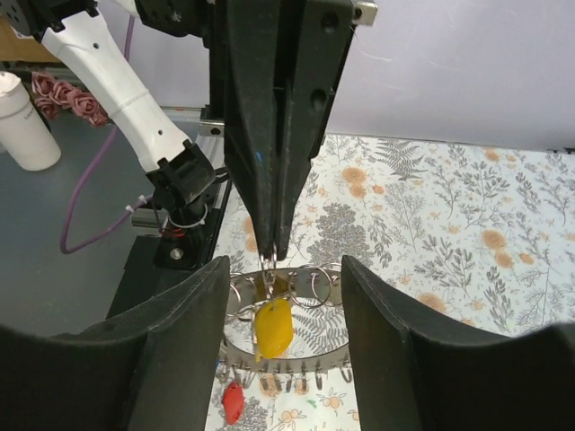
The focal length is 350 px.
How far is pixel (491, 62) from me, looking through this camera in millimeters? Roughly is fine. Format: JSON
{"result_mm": 662}

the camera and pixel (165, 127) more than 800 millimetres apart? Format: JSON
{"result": false}

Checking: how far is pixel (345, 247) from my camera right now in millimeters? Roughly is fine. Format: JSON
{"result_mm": 576}

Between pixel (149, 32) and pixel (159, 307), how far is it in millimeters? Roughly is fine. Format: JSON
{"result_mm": 740}

